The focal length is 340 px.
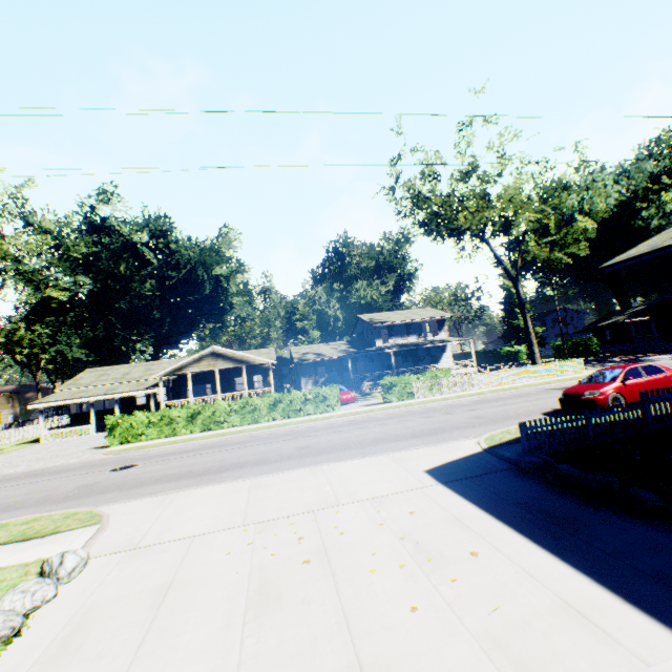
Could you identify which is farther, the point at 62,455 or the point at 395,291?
the point at 395,291

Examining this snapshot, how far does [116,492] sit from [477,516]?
10883mm

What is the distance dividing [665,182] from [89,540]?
7713 cm

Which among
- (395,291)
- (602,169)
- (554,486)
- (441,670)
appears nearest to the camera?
(441,670)

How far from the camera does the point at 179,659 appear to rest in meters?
3.84

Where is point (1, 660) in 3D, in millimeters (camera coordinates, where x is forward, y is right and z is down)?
(4180, -4160, 4043)

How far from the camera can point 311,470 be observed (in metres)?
10.3

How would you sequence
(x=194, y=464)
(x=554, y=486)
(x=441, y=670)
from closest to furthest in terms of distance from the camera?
(x=441, y=670)
(x=554, y=486)
(x=194, y=464)

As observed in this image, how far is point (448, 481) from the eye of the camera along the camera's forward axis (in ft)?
26.6

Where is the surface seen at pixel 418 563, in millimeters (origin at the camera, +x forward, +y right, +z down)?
(5055, 1240, 3420)

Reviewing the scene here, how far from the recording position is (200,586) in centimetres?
520

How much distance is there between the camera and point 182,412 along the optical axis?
864 inches

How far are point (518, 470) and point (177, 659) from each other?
7.55 metres

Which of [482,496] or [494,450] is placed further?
[494,450]

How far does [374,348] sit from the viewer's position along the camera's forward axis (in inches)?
1602

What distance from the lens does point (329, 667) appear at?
137 inches

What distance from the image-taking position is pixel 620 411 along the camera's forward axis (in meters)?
9.38

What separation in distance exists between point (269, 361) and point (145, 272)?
123 ft

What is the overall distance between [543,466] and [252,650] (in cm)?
702

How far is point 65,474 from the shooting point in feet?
48.6

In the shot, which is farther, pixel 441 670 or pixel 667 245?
pixel 667 245

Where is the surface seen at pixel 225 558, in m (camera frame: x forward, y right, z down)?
(5.94, -1.96, 3.93)

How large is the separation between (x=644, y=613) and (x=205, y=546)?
259 inches
